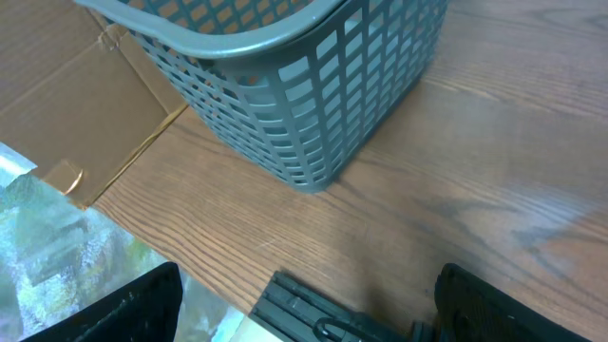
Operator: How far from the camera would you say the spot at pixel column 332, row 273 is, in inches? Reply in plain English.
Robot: In this image, the depth of the spot at pixel column 332, row 273 is roughly 14.9 in.
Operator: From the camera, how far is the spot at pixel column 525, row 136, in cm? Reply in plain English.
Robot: The spot at pixel column 525, row 136 is at a depth of 42.9 cm.
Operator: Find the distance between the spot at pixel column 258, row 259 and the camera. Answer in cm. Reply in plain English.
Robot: The spot at pixel column 258, row 259 has a depth from the camera of 40.6 cm.
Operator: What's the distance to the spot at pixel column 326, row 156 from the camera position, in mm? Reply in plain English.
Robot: The estimated depth of the spot at pixel column 326, row 156 from the camera is 360 mm.
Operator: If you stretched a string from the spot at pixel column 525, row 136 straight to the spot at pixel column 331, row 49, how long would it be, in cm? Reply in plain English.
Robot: In the real scene, the spot at pixel column 525, row 136 and the spot at pixel column 331, row 49 are separated by 34.9 cm, point to point.
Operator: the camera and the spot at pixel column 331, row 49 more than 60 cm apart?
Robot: no
